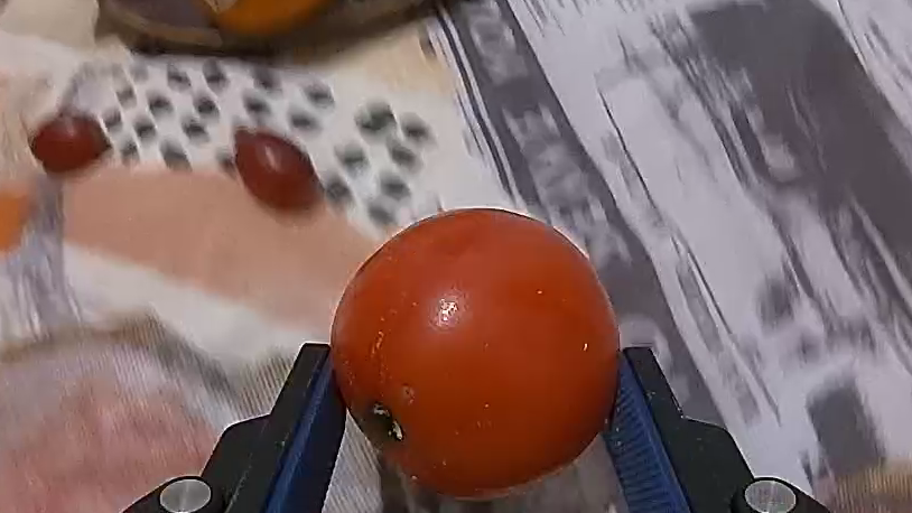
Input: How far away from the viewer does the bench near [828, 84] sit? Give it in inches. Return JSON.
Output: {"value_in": 8.3}
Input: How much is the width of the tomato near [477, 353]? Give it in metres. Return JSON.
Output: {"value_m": 0.043}
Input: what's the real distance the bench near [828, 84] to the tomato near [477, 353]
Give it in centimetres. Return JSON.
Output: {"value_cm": 17.8}
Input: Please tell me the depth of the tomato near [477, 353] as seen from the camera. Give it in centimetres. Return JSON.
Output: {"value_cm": 9.5}
